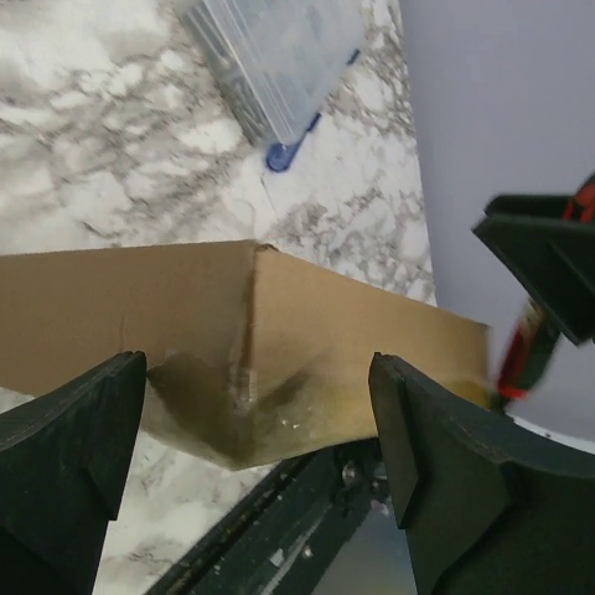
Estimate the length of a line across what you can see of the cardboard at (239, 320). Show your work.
Real size: about 6.6 cm
Endpoints: (192, 453), (266, 245)
Size in pixels = sqrt((266 - 192)^2 + (453 - 245)^2) = 221 px
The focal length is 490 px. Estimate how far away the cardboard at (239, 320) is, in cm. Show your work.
Depth = focal length * real size / size in pixels = 490 * 6.6 / 221 = 14.6 cm
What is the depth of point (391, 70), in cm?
66.1
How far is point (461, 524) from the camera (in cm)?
7.9
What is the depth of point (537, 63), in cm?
63.9
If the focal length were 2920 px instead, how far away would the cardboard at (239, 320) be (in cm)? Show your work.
Depth = focal length * real size / size in pixels = 2920 * 6.6 / 221 = 87.2 cm
